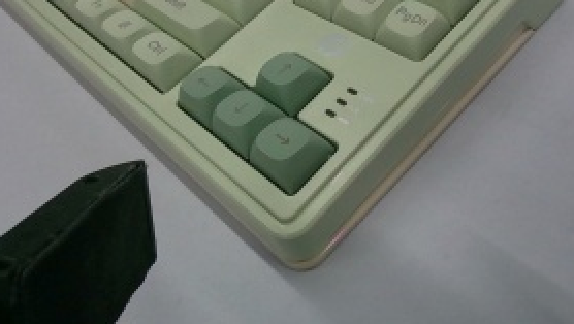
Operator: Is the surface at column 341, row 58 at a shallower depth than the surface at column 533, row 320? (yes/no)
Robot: no
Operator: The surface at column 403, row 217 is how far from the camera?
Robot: The surface at column 403, row 217 sits about 13.4 centimetres away.
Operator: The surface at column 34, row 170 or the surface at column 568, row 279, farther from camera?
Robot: The surface at column 34, row 170 sits farther back.
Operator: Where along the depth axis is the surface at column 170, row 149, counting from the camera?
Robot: Roughly 15.2 centimetres from the viewpoint.
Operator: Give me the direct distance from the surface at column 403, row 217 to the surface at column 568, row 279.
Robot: It's about 4.6 centimetres.
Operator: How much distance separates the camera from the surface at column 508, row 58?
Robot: Estimated at 15.5 centimetres.
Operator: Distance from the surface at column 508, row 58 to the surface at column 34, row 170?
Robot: Roughly 18.4 centimetres in a straight line.
